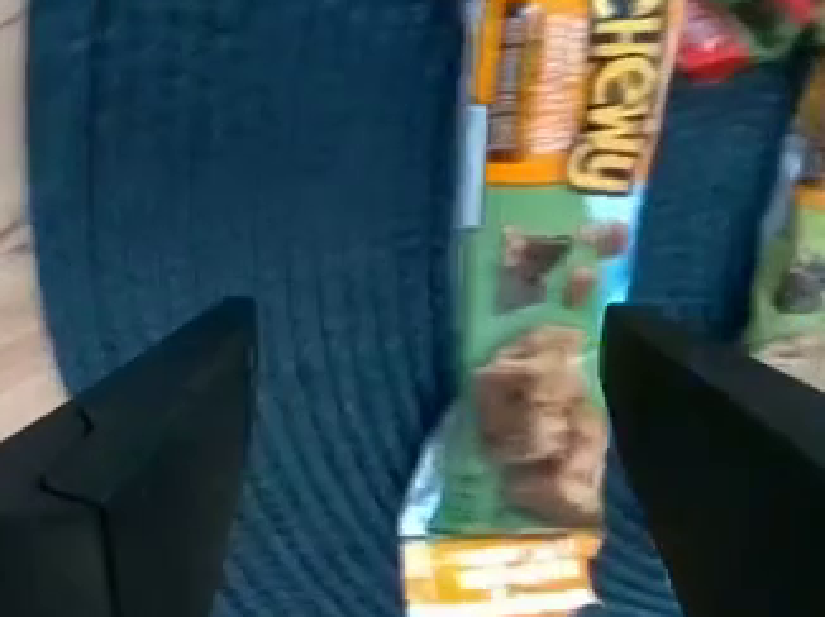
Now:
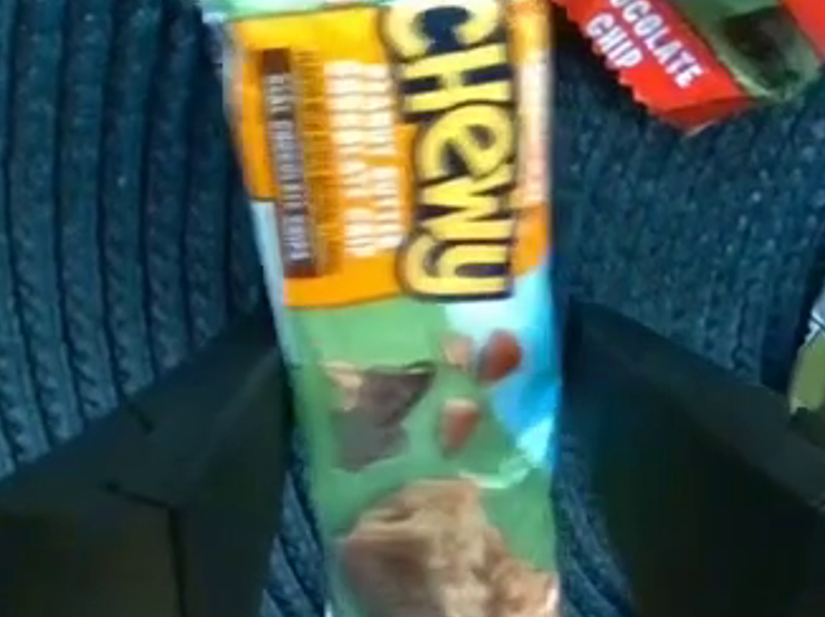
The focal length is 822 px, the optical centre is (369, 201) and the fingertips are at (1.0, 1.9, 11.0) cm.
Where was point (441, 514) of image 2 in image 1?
[553, 356]
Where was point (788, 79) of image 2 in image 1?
[776, 43]
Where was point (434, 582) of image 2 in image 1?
[533, 414]
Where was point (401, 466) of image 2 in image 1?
[534, 314]
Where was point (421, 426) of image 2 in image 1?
[555, 284]
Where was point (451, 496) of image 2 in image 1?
[565, 341]
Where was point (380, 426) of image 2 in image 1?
[528, 281]
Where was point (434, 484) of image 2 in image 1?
[554, 330]
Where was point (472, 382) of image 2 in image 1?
[594, 256]
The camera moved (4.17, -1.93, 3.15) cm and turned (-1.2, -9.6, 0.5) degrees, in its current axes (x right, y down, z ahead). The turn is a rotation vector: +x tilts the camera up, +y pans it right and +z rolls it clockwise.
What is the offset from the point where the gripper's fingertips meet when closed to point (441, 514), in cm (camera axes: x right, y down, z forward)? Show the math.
Match in image 1: (553, 356)
Lens distortion: small
Corrected for the turn = (553, 356) rotated by (1.2, 9.6, -0.5) degrees = (705, 344)
Parallax in x = 705 - 441 = 264 px
Pixels from centre = 705 - 369 = 336 px
Depth = (focal length * move right - pixels from centre * move ahead) / parallax = (822 * 4.17 - 336 * 3.15) / 264 = (3427.74 - 1058.4) / 264 = 2369.34 / 264 = 9.0 cm
Right of the camera = (x - centre x) * depth / focal length = (441 - 369) * 9.0 / 822 = 0.8 cm
Down from the camera = (y - centre y) * depth / focal length = (514 - 201) * 9.0 / 822 = 3.4 cm
From the fingertips = (right, down, depth) - fingertips = (0.8, 3.4, 9.0) - (1.0, 1.9, 11.0) = (-0.2, 1.5, -2.0) cm
Between the fingers? yes
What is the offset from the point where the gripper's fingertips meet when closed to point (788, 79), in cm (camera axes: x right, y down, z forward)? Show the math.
Match in image 1: (776, 43)
Lens distortion: small
Corrected for the turn = (776, 43) rotated by (1.2, 9.6, -0.5) degrees = (966, 2)
Parallax in x = 966 - 788 = 178 px
Pixels from centre = 966 - 369 = 597 px
Depth = (focal length * move right - pixels from centre * move ahead) / parallax = (822 * 4.17 - 597 * 3.15) / 178 = (3427.74 - 1880.55) / 178 = 1547.19 / 178 = 8.7 cm
Right of the camera = (x - centre x) * depth / focal length = (788 - 369) * 8.7 / 822 = 4.4 cm
Down from the camera = (y - centre y) * depth / focal length = (79 - 201) * 8.7 / 822 = -1.3 cm
From the fingertips = (right, down, depth) - fingertips = (4.4, -1.3, 8.7) - (1.0, 1.9, 11.0) = (3.4, -3.2, -2.3) cm
Between the fingers? no
